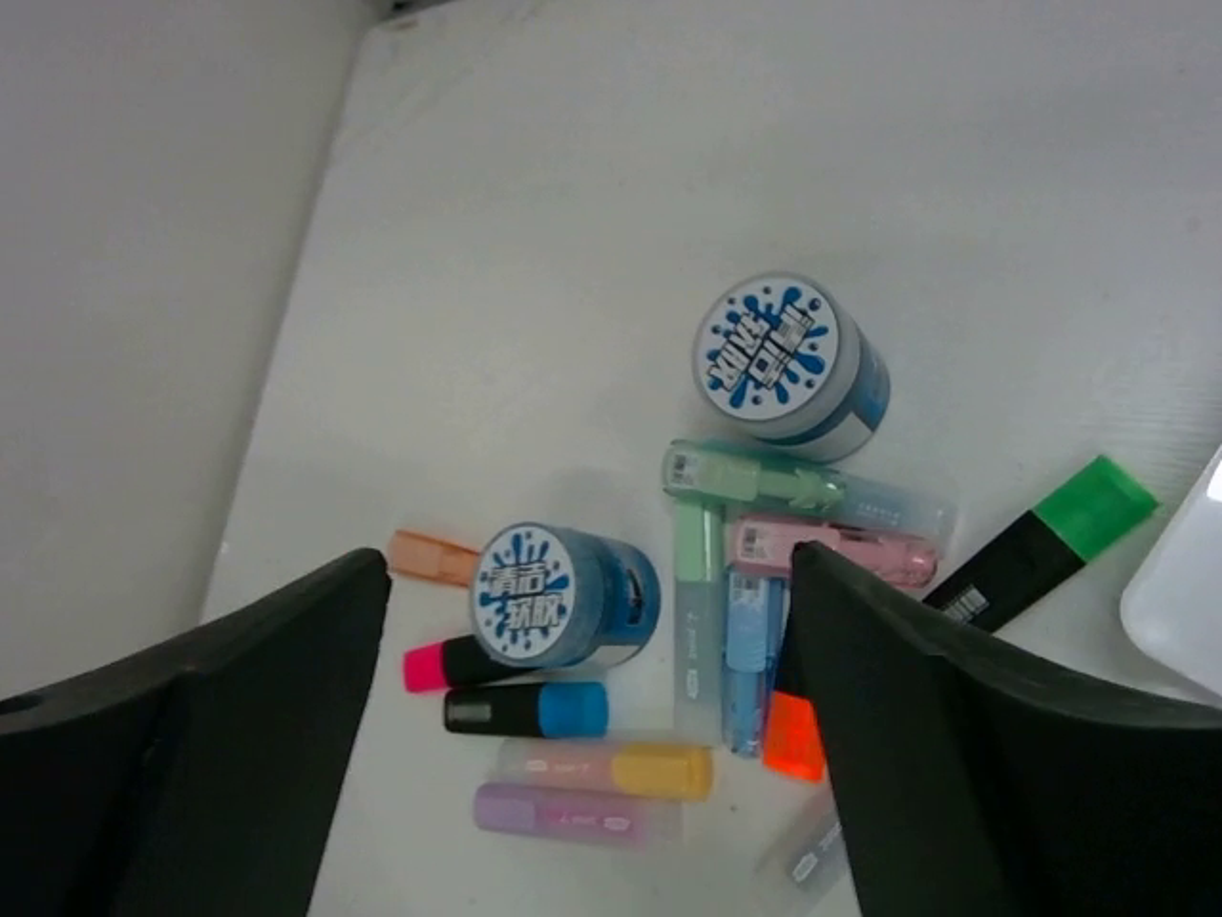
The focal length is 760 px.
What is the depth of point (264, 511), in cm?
57.7
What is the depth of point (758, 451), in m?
0.34
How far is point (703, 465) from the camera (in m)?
0.34
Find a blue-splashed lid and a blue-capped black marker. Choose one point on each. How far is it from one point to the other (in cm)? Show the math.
Blue-splashed lid: pixel (766, 348), depth ≈ 29.6 cm
Blue-capped black marker: pixel (566, 707), depth ≈ 37.4 cm
Offset across the image ≈ 18.6 cm
Depth offset = 37.4 - 29.6 = 7.8 cm
Total distance = √(offset across the image² + depth offset²) = √(18.6² + 7.8²) = 20.2 cm
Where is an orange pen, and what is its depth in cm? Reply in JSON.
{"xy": [417, 554], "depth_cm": 45.9}
